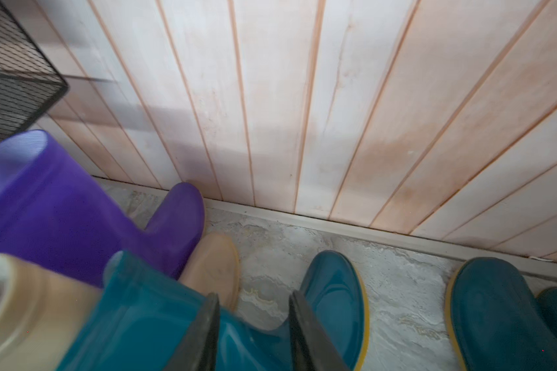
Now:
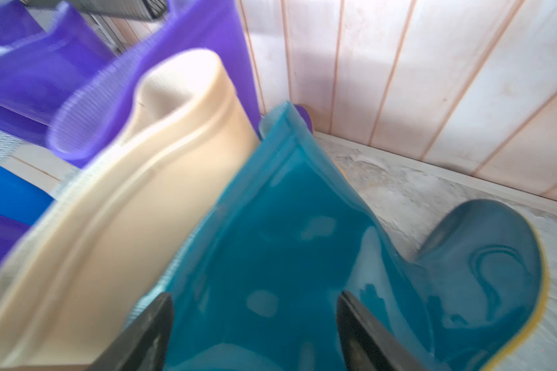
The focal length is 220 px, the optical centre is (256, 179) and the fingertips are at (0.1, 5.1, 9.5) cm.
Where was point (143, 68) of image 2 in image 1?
out of view
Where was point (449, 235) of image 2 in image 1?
[310, 286]
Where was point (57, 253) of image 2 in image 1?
out of view
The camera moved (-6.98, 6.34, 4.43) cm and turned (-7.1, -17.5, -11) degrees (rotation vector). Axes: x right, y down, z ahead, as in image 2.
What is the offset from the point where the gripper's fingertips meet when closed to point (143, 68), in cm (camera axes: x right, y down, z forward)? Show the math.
In image 1: out of view, so can't triangulate
Depth ≈ 12.1 cm
Right of the camera ≈ -6.2 cm
Down from the camera ≈ -5.7 cm
From the fingertips = (right, down, depth) − fingertips = (-6.2, -5.7, 12.1) − (0.1, 5.1, 9.5) = (-6.3, -10.8, 2.6) cm
Between the fingers? no
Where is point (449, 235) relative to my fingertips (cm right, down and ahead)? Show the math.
In image 1: (310, 286)
Lens distortion: small
With the camera's turn undone = (310, 286) rotated by (7.1, 17.5, 11) degrees = (362, 279)
Parallax in x = 362 − 449 = -87 px
Pixels from centre = 362 − 256 = 106 px
Depth = (focal length × move right − pixels from centre × move ahead) ÷ parallax = (220 × (-6.98) − 106 × 4.43) ÷ (-87) = (-1535.6 − 469.58) ÷ (-87) = -2005.18 ÷ (-87) = 23.0 cm
Right of the camera ≈ 20.3 cm
Down from the camera ≈ 5.5 cm
From the fingertips = (right, down, depth) − fingertips = (20.3, 5.5, 23.0) − (0.1, 5.1, 9.5) = (20.2, 0.4, 13.5) cm
Between the fingers? no
